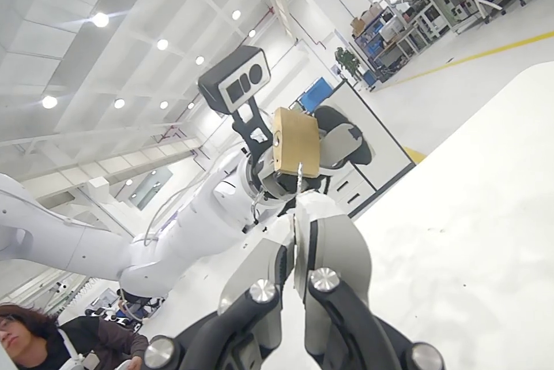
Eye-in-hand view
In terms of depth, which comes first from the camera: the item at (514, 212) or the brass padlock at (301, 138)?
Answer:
The brass padlock.
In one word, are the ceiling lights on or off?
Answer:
On
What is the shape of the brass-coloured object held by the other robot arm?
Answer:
Roughly rectangular block
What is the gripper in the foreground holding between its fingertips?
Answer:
A thin, key-like metal piece
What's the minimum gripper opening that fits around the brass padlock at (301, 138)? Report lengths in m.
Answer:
0.043 m.
